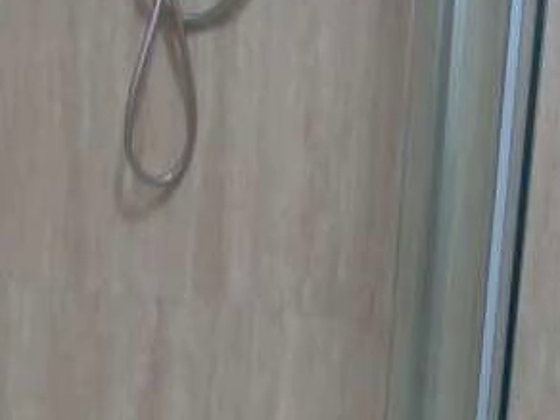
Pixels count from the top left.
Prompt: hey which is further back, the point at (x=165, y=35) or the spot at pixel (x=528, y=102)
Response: point at (x=165, y=35)

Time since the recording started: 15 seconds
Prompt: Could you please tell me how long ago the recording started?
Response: The recording started 15 seconds ago.

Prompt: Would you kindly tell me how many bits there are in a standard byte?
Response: Eight bits.

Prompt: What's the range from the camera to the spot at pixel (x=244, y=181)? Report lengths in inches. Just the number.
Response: 41.3

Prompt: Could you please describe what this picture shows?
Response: It shows a beige, wood-grain-patterned surface with a thin, shiny loop near the top left and pale vertical strips running down the right side.

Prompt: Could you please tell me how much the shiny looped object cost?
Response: I'm afraid I can't tell its price from the photo.

